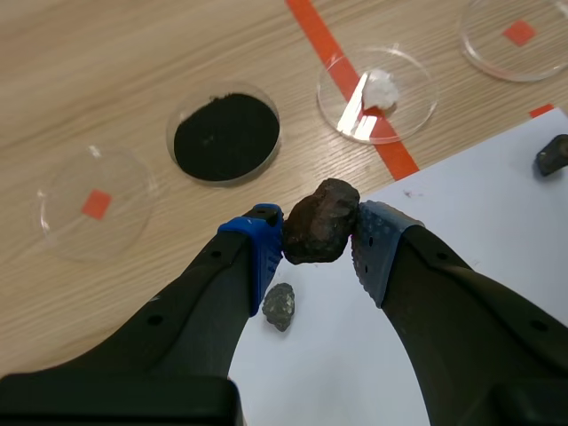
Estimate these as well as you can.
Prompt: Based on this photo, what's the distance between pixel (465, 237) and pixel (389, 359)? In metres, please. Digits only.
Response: 0.096

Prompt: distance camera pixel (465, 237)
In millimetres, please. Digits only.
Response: 234

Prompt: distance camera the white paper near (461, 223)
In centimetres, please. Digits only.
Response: 23.7

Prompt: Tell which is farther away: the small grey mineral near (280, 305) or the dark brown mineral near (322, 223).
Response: small grey mineral

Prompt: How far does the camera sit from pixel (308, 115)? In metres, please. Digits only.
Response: 0.274

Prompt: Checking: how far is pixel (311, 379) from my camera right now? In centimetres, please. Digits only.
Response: 21.4

